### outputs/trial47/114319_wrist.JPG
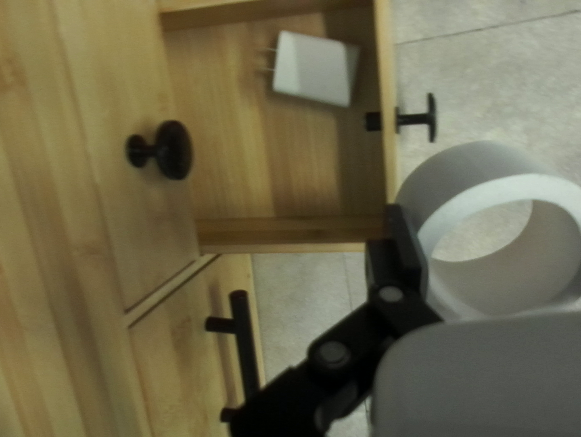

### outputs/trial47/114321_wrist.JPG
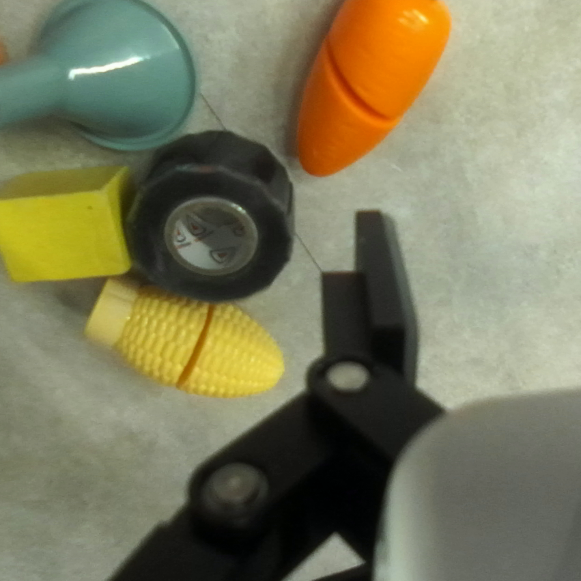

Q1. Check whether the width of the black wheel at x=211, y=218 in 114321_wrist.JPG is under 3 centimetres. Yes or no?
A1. No

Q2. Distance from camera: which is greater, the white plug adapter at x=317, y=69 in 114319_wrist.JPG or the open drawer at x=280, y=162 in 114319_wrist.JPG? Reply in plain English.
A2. Of the white plug adapter at x=317, y=69 in 114319_wrist.JPG and the open drawer at x=280, y=162 in 114319_wrist.JPG, the one sitting further away is the open drawer.

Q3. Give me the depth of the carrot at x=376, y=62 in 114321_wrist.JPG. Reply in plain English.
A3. The camera is separated from the carrot at x=376, y=62 in 114321_wrist.JPG by 21.5 centimetres.

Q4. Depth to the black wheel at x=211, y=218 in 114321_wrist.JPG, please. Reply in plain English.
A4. From where the picture was taken, the black wheel at x=211, y=218 in 114321_wrist.JPG is about 24.5 centimetres away.

